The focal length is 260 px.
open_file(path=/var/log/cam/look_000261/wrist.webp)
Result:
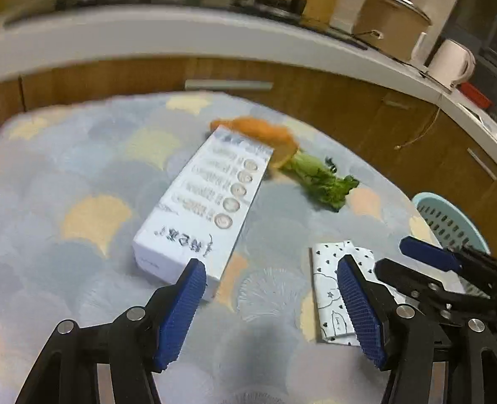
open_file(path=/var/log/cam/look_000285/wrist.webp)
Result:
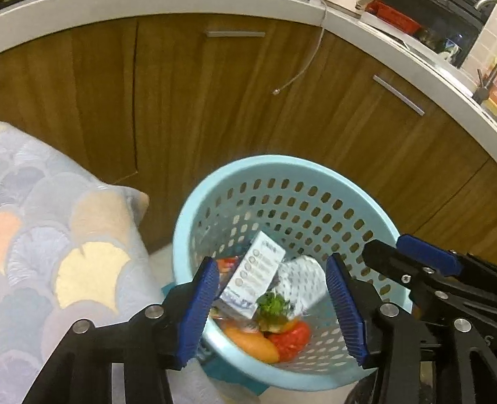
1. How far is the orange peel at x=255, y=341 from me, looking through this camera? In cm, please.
33.2
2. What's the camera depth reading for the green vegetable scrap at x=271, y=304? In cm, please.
33.3
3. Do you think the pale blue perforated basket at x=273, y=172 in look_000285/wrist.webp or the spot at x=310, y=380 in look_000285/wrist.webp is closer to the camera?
spot at x=310, y=380 in look_000285/wrist.webp
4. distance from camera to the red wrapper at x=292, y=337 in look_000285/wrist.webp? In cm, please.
34.7
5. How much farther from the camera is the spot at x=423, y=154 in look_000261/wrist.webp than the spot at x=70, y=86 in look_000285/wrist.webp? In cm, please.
46.6
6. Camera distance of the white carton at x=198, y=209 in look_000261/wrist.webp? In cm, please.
15.5
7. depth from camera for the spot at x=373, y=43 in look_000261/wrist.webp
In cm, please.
68.7
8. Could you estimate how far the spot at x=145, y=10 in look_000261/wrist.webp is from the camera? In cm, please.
23.0
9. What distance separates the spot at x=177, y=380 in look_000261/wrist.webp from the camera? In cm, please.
11.9
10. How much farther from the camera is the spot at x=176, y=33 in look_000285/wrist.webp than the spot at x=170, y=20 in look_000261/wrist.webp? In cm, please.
11.3
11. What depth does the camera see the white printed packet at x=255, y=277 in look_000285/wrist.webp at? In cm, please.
35.6
